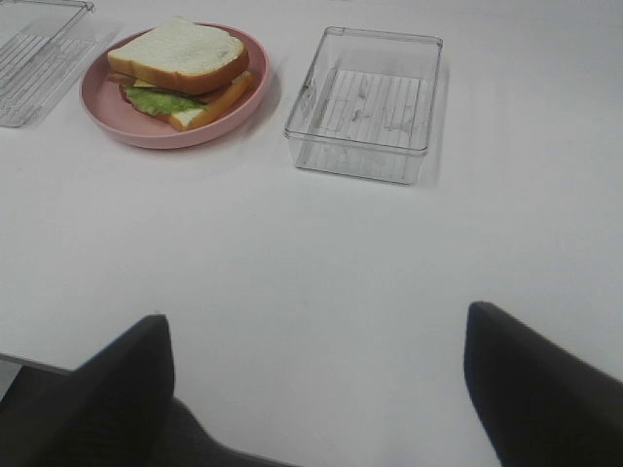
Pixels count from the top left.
1. Edge to edge, how wide is the bread slice at (187, 57) (cm)?
12.8
